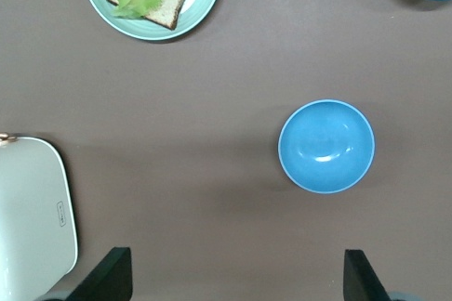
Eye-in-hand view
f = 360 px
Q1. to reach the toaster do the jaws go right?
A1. no

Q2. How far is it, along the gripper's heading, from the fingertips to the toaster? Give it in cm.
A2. 27.0 centimeters

